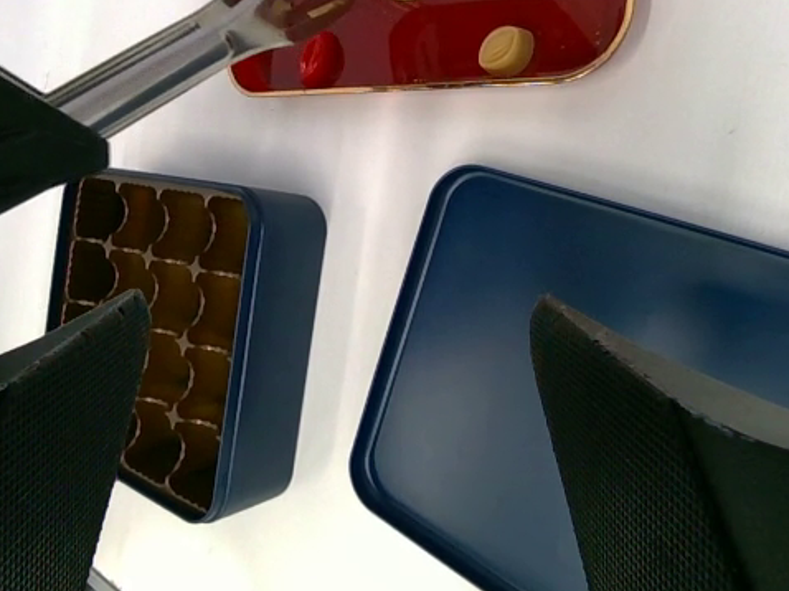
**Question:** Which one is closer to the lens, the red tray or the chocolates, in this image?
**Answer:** The chocolates

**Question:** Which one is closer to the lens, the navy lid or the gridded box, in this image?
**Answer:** The navy lid

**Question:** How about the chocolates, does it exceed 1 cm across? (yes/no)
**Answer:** Yes

